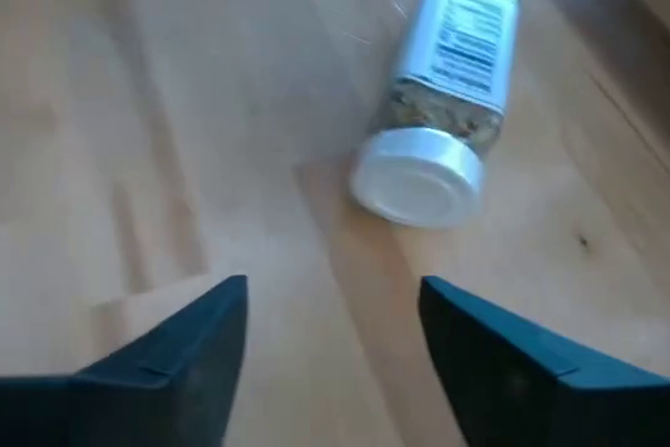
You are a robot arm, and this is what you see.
**Suppose you drive the end effector forward by 9.5cm. Would you still come up short of the jar at x=441, y=114? Write 1 for yes and 0 for no.**
0

**How do I reposition the tool tip sideways and up or down so it's aimed at the jar at x=441, y=114? Round it.**
I'd say 4cm right and 4cm up.

